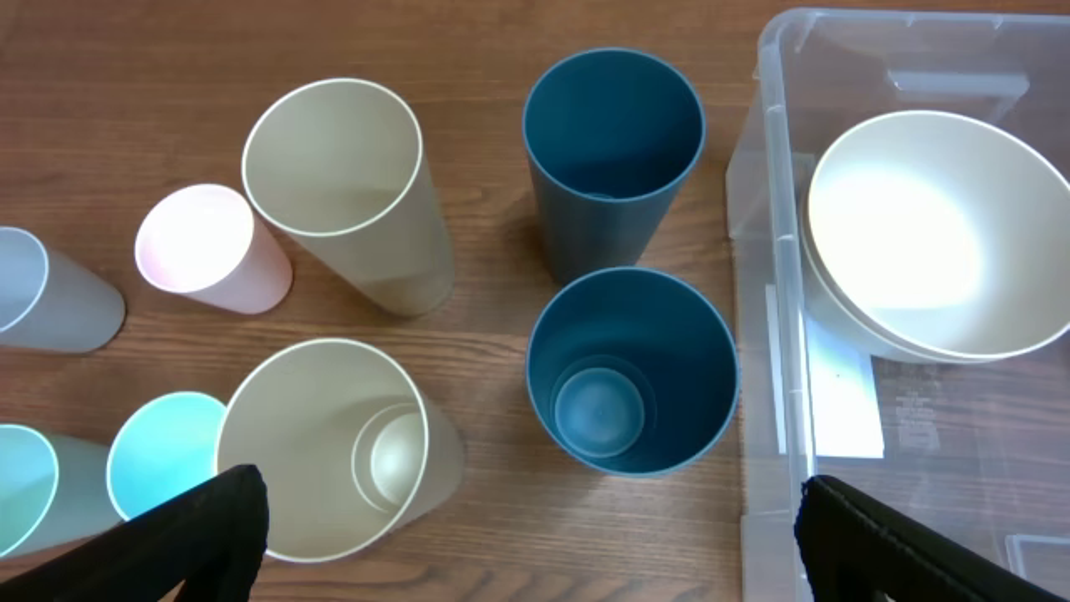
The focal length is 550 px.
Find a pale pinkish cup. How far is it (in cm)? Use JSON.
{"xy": [209, 256], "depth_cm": 36.5}
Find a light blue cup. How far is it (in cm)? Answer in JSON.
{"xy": [161, 459], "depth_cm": 33.7}
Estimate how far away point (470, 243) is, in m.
0.432
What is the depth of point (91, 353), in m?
0.412
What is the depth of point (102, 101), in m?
0.486
